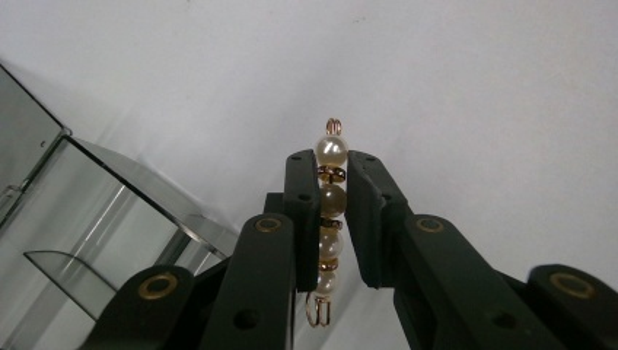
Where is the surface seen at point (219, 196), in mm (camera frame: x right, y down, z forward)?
(-48, 11, 169)

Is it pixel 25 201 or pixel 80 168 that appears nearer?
pixel 25 201

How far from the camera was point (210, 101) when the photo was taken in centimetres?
17.9

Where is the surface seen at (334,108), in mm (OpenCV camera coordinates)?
(13, -35, 168)

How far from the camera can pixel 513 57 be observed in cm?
16.0

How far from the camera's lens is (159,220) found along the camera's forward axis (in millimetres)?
170

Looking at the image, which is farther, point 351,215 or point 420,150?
point 420,150

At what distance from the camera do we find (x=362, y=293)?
0.152 m

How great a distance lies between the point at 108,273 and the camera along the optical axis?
0.169 metres

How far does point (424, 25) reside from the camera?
170mm

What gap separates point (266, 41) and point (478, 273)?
16.3 cm

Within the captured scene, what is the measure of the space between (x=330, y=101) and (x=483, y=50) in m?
0.083

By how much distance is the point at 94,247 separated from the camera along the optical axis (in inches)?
6.79

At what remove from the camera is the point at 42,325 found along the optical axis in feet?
0.556

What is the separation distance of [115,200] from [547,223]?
0.723 feet

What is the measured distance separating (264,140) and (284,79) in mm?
36

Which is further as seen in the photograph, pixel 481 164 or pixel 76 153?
pixel 76 153

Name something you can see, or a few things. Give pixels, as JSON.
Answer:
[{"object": "pearl strand", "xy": [330, 212]}]
